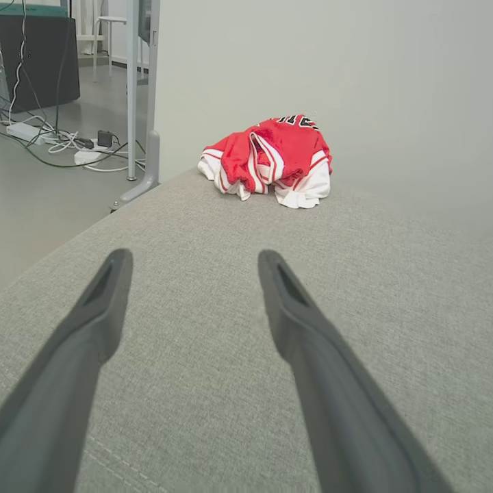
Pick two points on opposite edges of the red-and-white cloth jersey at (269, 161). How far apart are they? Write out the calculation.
Actual size ≈ 18.8 cm
Opposite edges: (199, 161), (331, 161)
Apparent size = 331 - 199 = 132 px
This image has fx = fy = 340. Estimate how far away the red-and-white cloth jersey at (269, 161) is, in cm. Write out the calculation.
Depth = focal length · actual size / apparent size = 340 · 18.8 / 132 = 48.4 cm
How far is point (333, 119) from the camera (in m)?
0.755
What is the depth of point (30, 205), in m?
1.075
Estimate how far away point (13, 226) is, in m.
0.975
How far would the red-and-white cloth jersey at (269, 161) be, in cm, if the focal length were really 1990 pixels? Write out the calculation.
Depth = focal length · actual size / apparent size = 1990 · 18.8 / 132 = 283.4 cm
